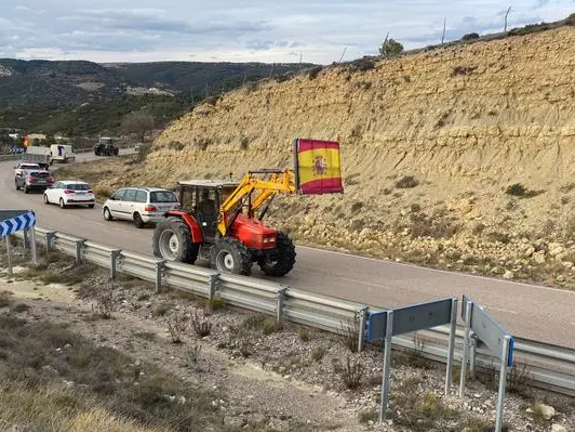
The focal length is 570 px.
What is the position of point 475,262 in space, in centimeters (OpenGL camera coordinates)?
(512, -127, -1551)

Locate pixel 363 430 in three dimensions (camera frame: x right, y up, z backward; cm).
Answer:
(92, -258, -687)

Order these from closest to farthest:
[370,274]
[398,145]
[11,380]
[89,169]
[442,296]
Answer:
[11,380] < [442,296] < [370,274] < [398,145] < [89,169]

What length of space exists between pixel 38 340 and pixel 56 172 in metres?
40.7

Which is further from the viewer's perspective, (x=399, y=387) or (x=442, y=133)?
(x=442, y=133)

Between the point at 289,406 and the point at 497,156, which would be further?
the point at 497,156

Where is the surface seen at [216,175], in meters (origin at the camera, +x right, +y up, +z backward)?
(-4.08, 2.30, -32.89)

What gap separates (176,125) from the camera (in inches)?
1576

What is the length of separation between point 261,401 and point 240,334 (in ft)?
7.66

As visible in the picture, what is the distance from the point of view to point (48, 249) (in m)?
16.4

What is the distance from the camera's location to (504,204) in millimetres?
18887

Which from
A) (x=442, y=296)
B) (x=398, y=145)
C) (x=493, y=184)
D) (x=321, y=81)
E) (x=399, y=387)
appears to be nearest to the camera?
(x=399, y=387)

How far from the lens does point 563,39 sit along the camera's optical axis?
21242 millimetres

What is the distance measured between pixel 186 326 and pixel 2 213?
860 centimetres

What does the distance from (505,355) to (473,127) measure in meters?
17.5

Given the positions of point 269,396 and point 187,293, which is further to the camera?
point 187,293

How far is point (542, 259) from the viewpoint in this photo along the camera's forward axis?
15018 mm

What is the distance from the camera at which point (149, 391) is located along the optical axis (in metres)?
7.41

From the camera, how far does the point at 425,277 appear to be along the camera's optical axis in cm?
1395

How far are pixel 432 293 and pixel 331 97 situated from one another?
18831 mm

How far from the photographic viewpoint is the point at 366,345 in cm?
904

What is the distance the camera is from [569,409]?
7.09 meters

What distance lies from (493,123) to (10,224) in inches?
670
